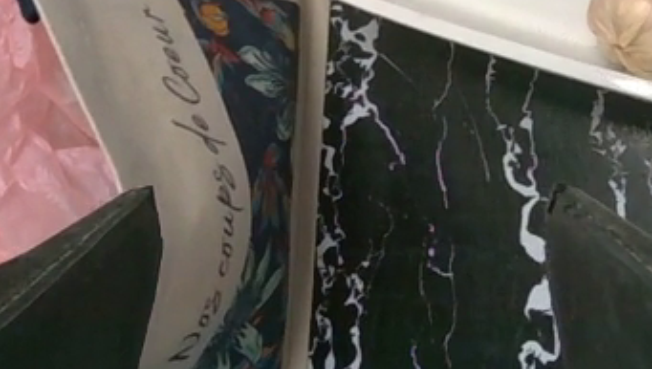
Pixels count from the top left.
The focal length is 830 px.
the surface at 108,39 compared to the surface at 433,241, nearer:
The surface at 108,39.
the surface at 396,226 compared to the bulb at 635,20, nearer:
The bulb at 635,20.
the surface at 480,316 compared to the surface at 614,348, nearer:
The surface at 614,348.
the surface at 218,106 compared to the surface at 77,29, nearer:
The surface at 77,29.
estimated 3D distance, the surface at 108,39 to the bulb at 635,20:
250mm.
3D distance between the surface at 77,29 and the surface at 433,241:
243mm.
